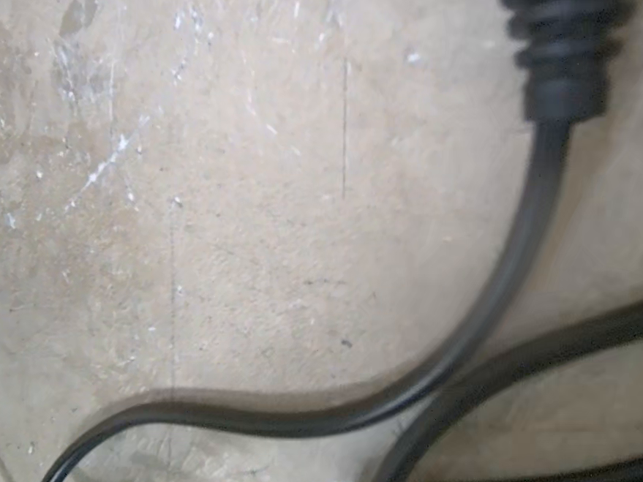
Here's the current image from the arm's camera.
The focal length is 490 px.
**Question:** What's the depth to the surface at (390, 59)? [centimeters]
**Answer:** In this image, the depth of the surface at (390, 59) is roughly 9.7 cm.

**Question:** how far away is the surface at (598, 266) from the camera in this shot
[centimeters]
**Answer:** The surface at (598, 266) lies at roughly 7.7 cm from the camera.

**Question:** How far away from the viewer does the surface at (47, 123) sit? [centimeters]
**Answer:** The distance between the lens and the surface at (47, 123) is 16.2 cm.

**Question:** Guess how far the surface at (434, 23) is from the lens. [centimeters]
**Answer:** From the lens, the surface at (434, 23) is about 9.3 cm away.

**Question:** Depth of the surface at (633, 334) from the viewer? [centimeters]
**Answer:** Judging by eye, the surface at (633, 334) is 7.3 cm from the camera.

**Question:** Guess how far the surface at (215, 53) is from the lens. [centimeters]
**Answer:** The surface at (215, 53) is at a depth of 12.2 cm.

